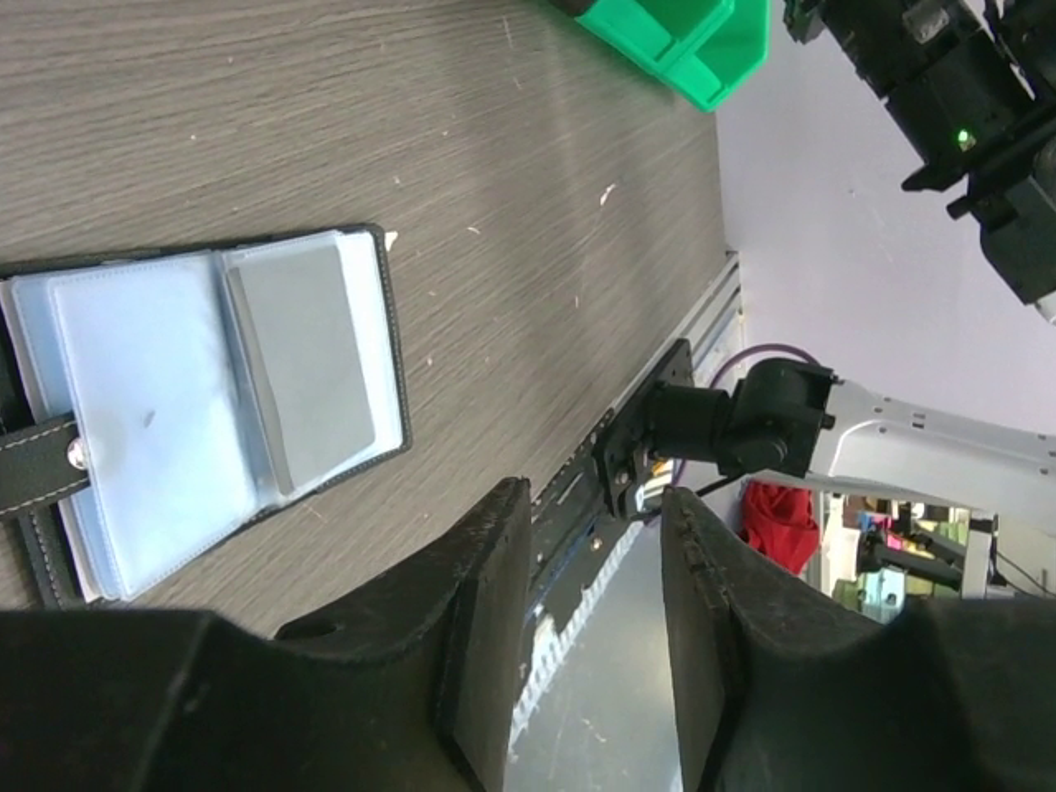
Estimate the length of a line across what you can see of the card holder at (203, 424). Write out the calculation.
Real size ≈ 9.7 cm
Opposite edges: (152, 251), (186, 562)
Apparent size = √((186 - 152)² + (562 - 251)²) = 313 px
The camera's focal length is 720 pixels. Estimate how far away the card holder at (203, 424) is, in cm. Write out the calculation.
Distance from the camera = focal length × real size / apparent size = 720 × 9.7 / 313 = 22.3 cm
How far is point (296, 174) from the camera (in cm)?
27.1
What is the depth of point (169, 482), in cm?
22.0
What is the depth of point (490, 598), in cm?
9.5
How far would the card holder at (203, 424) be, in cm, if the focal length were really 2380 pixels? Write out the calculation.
Distance from the camera = focal length × real size / apparent size = 2380 × 9.7 / 313 = 73.8 cm
